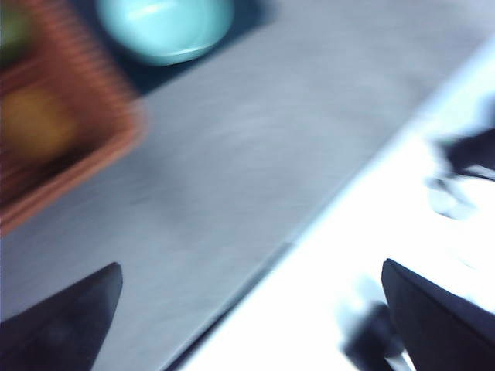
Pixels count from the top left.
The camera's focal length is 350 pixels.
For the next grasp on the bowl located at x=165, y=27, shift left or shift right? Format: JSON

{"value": "left"}

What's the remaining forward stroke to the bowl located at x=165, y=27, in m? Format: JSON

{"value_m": 0.389}

